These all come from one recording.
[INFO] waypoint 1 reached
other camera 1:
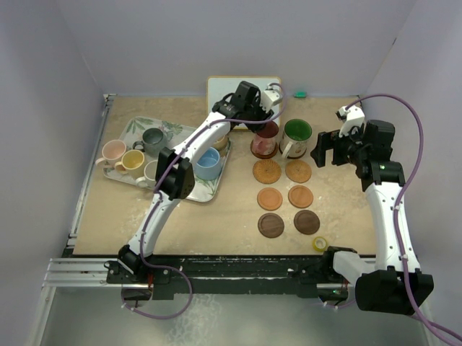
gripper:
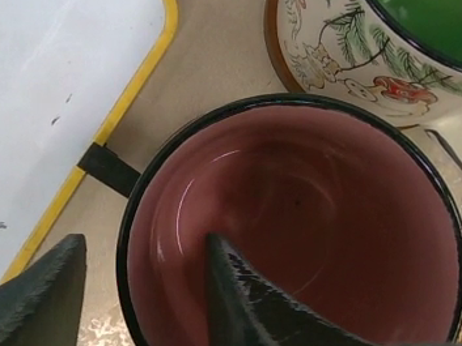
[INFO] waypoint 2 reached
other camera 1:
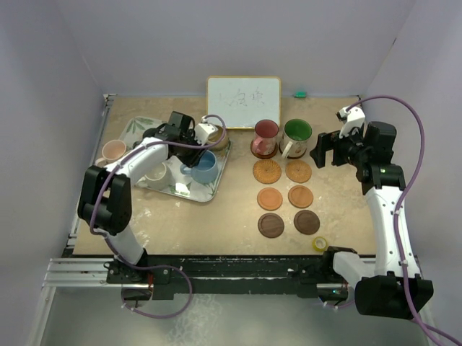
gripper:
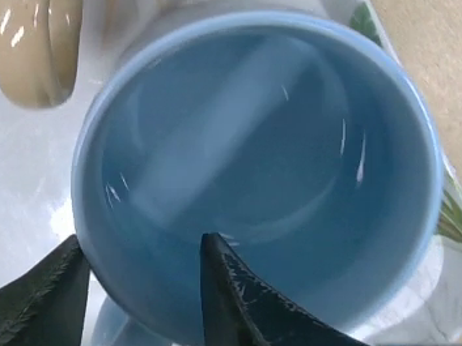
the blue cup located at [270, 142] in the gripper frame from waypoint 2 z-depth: 0.187 m
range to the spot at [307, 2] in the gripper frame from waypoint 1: 0.172 m
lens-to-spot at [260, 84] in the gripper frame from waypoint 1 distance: 0.254 m
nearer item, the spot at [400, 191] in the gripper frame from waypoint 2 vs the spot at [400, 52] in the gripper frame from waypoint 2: the spot at [400, 191] in the gripper frame from waypoint 2
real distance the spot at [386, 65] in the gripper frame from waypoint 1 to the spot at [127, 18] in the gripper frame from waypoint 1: 0.115 m
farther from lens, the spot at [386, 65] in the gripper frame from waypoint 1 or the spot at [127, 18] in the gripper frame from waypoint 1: the spot at [127, 18] in the gripper frame from waypoint 1
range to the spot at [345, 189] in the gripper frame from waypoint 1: 0.146 m
